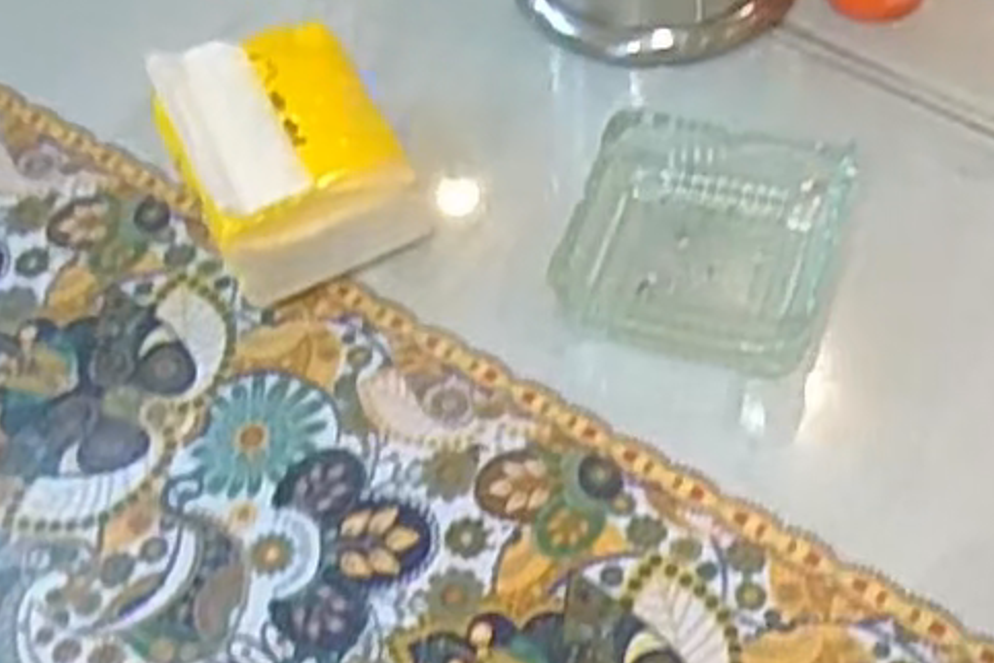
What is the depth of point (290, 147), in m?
0.54
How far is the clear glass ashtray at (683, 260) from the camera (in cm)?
55.4
